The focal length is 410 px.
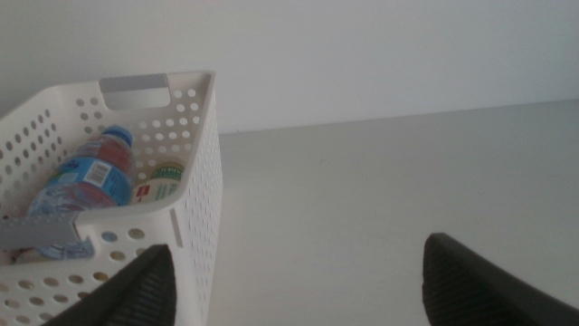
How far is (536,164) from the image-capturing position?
0.508 metres

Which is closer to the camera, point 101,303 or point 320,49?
point 101,303

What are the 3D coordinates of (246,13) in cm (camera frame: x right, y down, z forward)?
(-6.0, -21.1, 57.9)

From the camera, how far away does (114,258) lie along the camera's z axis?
0.255 meters

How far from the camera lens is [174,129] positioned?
1.592 ft

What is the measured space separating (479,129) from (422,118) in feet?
0.292

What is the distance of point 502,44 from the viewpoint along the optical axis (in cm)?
62.9

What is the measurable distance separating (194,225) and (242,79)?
1.262 ft

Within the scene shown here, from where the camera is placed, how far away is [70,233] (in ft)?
0.759

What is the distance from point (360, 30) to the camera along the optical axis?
0.603 metres

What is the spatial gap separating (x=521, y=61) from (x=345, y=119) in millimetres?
287

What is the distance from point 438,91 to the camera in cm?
66.0

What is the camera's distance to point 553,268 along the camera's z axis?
35.6cm

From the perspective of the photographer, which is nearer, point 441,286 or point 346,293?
point 441,286

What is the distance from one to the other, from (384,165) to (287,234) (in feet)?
0.598

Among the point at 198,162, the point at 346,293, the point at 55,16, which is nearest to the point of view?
the point at 198,162

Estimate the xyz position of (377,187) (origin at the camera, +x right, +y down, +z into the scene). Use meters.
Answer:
(0.107, 0.030, 0.496)
